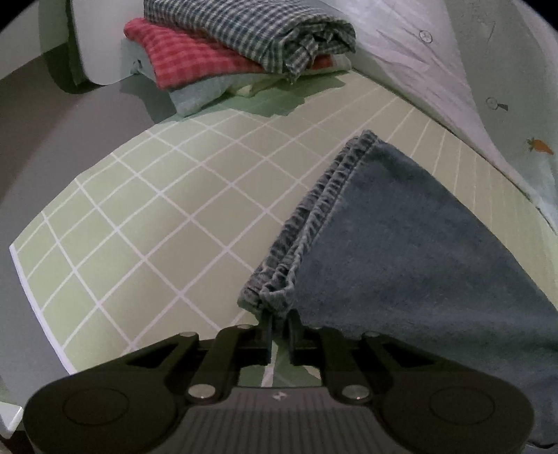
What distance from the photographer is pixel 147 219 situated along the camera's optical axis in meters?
0.19

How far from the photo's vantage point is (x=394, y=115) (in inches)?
13.97

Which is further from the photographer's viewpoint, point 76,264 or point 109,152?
point 109,152

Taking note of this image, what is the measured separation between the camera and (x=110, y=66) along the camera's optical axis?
27.0 centimetres

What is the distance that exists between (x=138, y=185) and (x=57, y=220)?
0.09 metres

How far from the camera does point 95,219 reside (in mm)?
181

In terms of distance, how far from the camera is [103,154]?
21.6 cm

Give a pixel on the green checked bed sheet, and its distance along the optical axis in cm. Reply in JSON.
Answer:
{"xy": [157, 217], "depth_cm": 19.2}

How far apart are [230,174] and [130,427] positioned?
0.21 metres

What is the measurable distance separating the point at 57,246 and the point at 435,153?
48.5 centimetres

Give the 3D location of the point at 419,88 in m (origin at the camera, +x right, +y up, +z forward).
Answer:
(0.269, 0.320, 0.376)

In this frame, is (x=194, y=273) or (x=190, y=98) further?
(x=190, y=98)

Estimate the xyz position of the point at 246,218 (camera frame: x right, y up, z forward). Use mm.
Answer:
(-27, 28, 205)

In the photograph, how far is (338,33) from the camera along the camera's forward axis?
10.35 inches

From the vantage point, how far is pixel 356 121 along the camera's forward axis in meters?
0.31

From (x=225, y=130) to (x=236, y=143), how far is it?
1.02 inches

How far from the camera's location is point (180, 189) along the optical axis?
208mm

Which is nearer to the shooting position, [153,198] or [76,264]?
[76,264]
